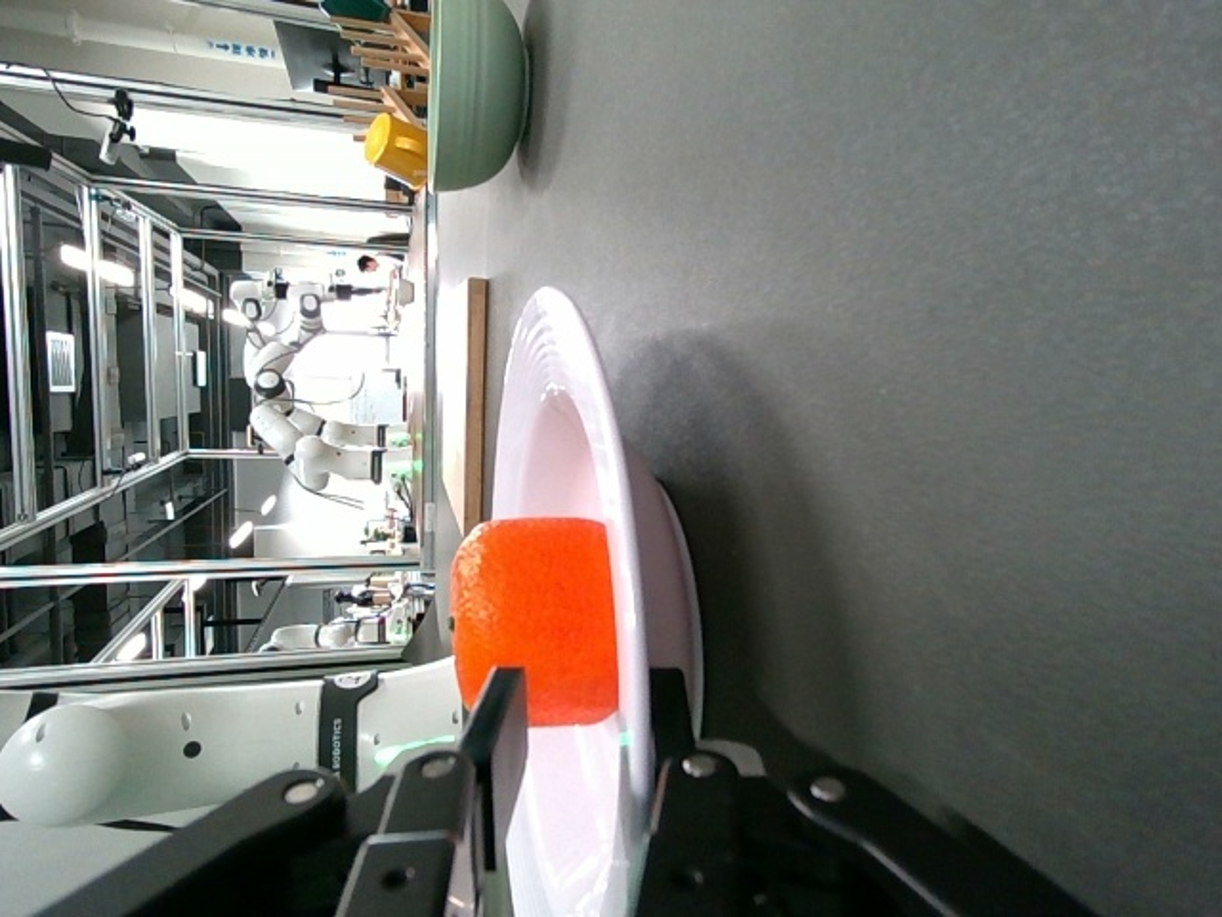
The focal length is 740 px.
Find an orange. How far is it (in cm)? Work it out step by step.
Position in the image: (535, 612)
Opposite edges: (534, 518), (534, 725)
Span in pixels = 725 - 518 = 207 px
Physical span ≈ 5.9 cm
Distance = focal length × physical span / span in pixels = 740 × 5.9 / 207 = 21.1 cm
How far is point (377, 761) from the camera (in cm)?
71.8
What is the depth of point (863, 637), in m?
0.128
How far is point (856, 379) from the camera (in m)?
0.131
